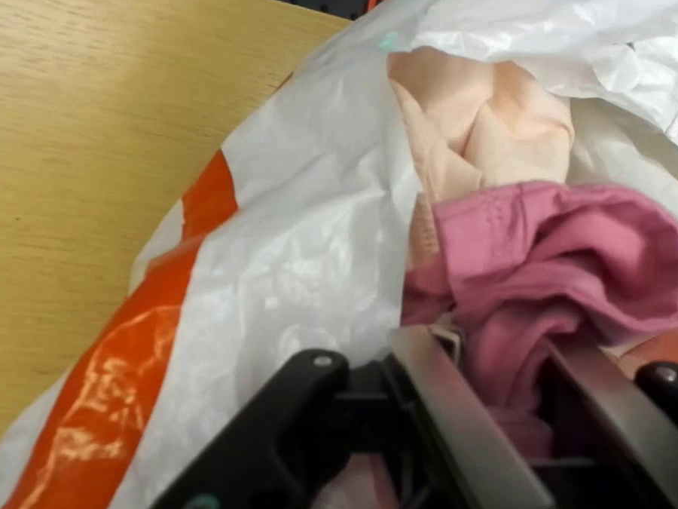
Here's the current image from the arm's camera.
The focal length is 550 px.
pixel x=52, y=267 distance from viewpoint ... 267 mm
pixel x=224, y=120 distance from viewpoint ... 292 mm
pixel x=208, y=116 distance from viewpoint ... 291 mm
pixel x=95, y=87 distance from viewpoint ... 277 mm
pixel x=111, y=66 distance from viewpoint ... 280 mm
pixel x=38, y=314 distance from viewpoint ... 265 mm
range pixel x=208, y=116 to pixel x=38, y=314 ... 124 mm
pixel x=50, y=210 z distance from camera ... 269 mm
